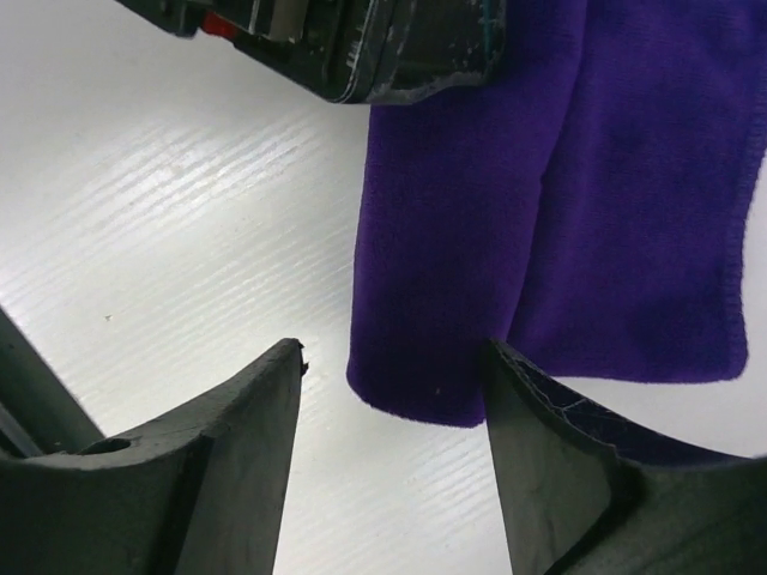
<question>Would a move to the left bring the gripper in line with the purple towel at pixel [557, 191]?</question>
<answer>no</answer>
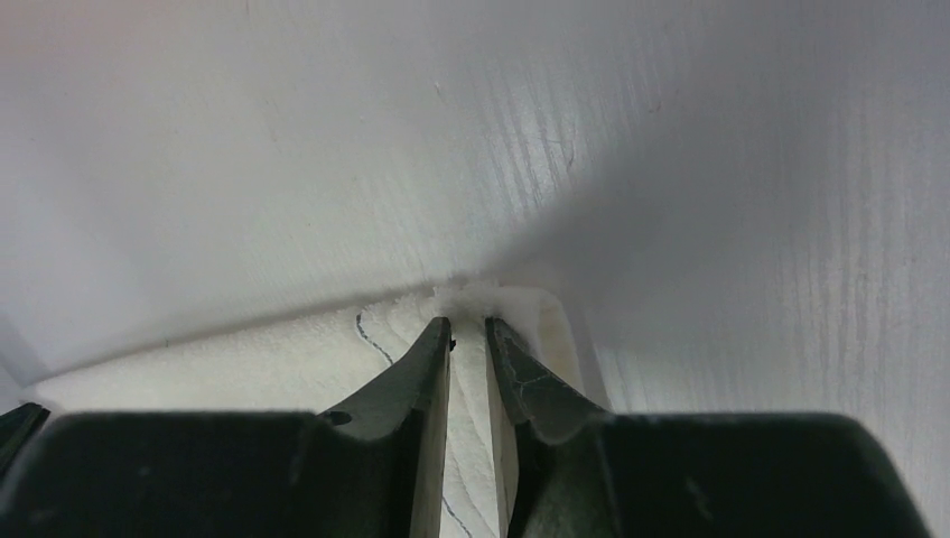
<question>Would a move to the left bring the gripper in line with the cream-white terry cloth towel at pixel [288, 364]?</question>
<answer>yes</answer>
